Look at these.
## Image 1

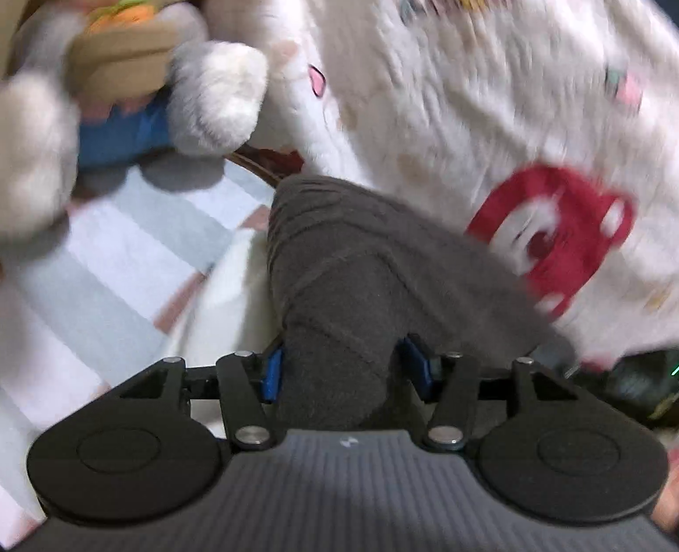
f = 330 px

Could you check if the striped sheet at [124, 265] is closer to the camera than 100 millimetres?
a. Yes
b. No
b. No
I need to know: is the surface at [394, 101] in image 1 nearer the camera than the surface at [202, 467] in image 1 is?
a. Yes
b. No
b. No
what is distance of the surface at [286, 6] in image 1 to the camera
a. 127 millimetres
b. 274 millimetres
b. 274 millimetres
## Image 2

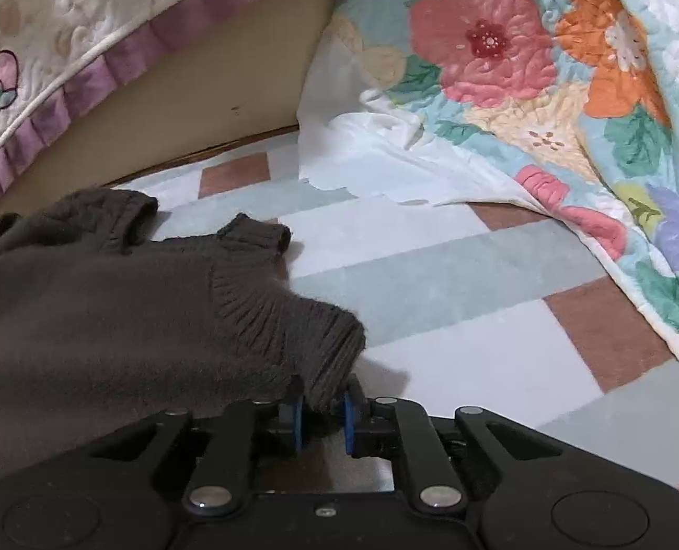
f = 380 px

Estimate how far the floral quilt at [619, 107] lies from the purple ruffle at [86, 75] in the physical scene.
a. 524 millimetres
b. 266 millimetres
a. 524 millimetres
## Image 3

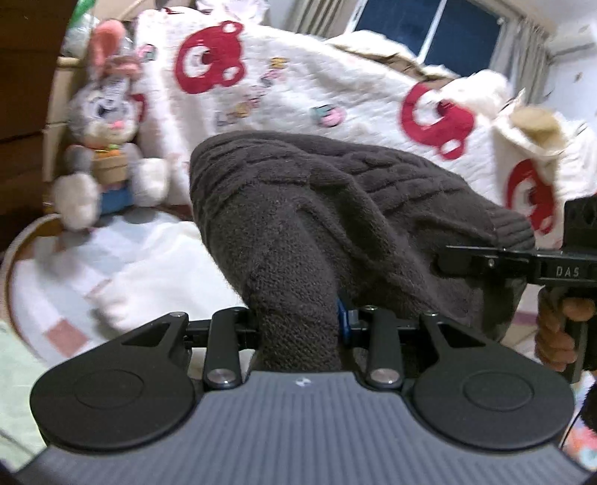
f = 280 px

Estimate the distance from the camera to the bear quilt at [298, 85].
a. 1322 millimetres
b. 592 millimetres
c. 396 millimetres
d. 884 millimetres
b. 592 millimetres
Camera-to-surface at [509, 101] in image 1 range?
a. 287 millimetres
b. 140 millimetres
a. 287 millimetres
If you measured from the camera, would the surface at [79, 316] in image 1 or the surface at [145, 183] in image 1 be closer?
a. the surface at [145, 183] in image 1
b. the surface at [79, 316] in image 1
b. the surface at [79, 316] in image 1
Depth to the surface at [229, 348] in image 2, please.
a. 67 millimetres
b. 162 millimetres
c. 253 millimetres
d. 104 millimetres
b. 162 millimetres
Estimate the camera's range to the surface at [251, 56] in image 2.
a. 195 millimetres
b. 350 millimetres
b. 350 millimetres
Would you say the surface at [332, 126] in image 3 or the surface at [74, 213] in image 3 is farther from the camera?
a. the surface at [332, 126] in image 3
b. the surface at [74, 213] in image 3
a. the surface at [332, 126] in image 3
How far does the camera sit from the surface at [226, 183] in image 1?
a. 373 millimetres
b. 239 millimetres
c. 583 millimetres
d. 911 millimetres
a. 373 millimetres
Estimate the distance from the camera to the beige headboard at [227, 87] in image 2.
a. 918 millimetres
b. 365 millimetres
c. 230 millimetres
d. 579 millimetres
b. 365 millimetres
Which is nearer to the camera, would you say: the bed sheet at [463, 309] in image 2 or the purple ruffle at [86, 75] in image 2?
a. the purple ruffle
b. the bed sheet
b. the bed sheet
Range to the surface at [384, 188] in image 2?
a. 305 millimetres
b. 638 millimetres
a. 305 millimetres
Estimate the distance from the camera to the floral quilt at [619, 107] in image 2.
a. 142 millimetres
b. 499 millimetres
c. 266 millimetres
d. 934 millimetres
c. 266 millimetres
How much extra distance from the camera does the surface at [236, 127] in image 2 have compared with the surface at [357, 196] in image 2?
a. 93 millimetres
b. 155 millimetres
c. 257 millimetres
a. 93 millimetres
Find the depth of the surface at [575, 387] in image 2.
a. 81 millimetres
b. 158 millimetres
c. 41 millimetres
b. 158 millimetres
